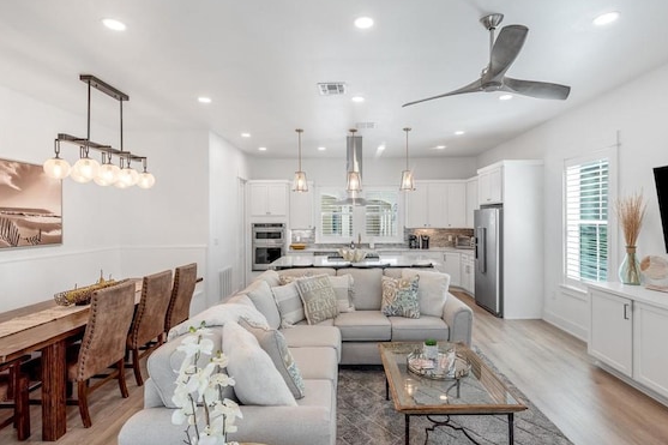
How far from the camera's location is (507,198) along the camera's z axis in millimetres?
5390

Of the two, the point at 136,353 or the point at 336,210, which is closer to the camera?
the point at 136,353

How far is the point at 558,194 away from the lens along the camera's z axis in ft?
16.3

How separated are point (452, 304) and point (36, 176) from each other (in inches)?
189

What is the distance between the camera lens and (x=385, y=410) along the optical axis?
9.20ft

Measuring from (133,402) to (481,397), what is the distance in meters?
2.84

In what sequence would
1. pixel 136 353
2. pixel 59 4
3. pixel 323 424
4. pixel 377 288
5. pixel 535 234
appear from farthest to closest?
pixel 535 234 → pixel 377 288 → pixel 136 353 → pixel 59 4 → pixel 323 424

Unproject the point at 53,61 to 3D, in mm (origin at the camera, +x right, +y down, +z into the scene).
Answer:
(-2467, -1416, 3204)

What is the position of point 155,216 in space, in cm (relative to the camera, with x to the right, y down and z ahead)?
(-278, -10, 565)

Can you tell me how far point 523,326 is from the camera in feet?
16.4

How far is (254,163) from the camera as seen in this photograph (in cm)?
816

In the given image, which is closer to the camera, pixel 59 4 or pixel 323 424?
pixel 323 424

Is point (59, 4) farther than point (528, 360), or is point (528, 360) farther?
point (528, 360)

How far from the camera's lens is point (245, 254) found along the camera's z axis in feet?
25.0

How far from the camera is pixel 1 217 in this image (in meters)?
3.71

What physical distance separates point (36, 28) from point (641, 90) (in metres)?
5.31

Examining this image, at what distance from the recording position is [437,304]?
3.77m

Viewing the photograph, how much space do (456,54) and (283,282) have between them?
9.29 feet

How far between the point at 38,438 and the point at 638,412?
452cm

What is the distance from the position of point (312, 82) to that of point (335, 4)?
1344 mm

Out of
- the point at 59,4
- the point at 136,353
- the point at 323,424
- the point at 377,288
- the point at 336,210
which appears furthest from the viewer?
the point at 336,210

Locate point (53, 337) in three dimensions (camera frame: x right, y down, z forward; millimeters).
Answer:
(-1878, 771, 2449)

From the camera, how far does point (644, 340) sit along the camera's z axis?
9.69 feet
